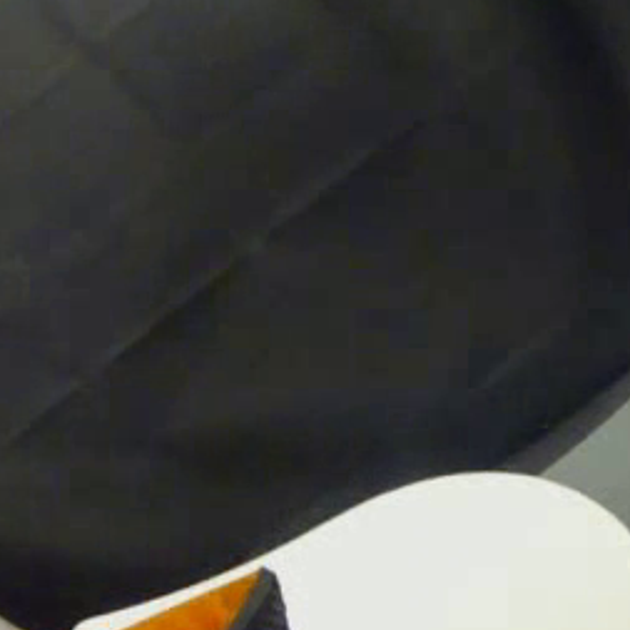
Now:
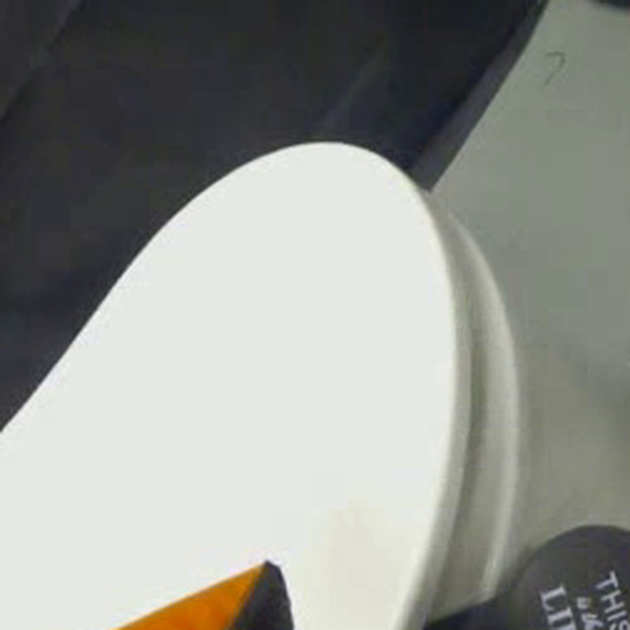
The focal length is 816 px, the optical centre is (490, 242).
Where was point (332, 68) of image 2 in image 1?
[506, 331]
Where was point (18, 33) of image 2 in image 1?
[241, 217]
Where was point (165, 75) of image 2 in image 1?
[360, 292]
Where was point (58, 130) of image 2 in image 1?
[248, 313]
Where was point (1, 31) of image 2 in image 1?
[226, 209]
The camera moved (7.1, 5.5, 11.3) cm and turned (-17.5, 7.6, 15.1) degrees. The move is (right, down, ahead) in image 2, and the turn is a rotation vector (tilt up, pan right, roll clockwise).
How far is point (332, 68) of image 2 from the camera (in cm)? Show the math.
Same point in image 1: (506, 331)
Lens distortion: too large to triangulate
Estimated depth ≈ 110.1 cm
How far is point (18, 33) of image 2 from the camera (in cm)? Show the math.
Same point in image 1: (241, 217)
Lens distortion: too large to triangulate
Estimated depth ≈ 87.1 cm
